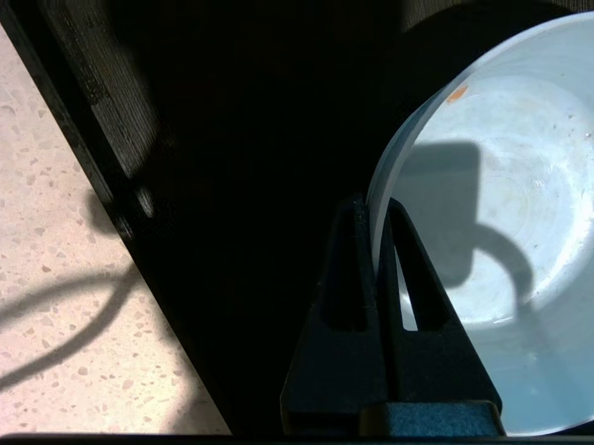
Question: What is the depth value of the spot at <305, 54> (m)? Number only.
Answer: 0.176

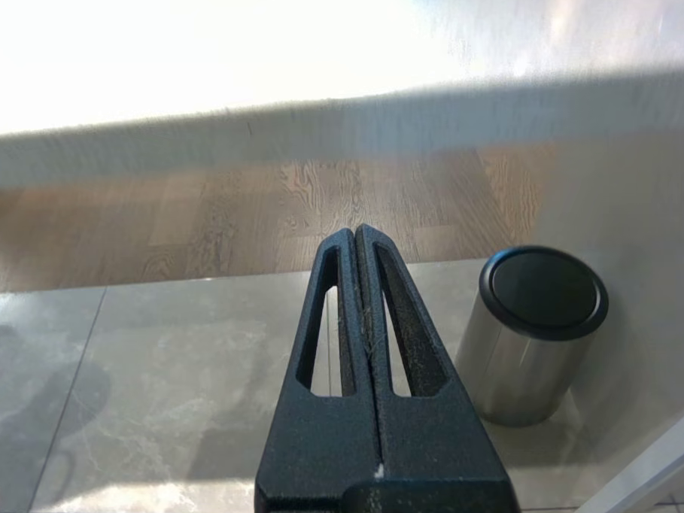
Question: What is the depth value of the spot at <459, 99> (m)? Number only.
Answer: 0.262

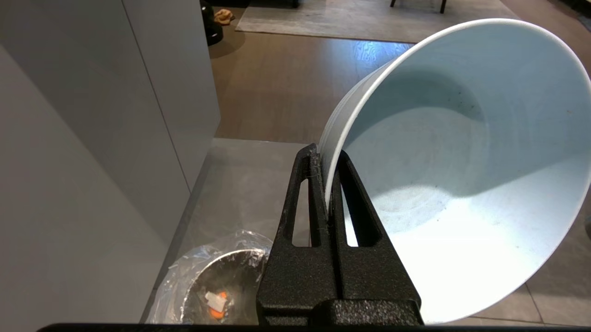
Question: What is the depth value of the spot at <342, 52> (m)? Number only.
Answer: 1.684

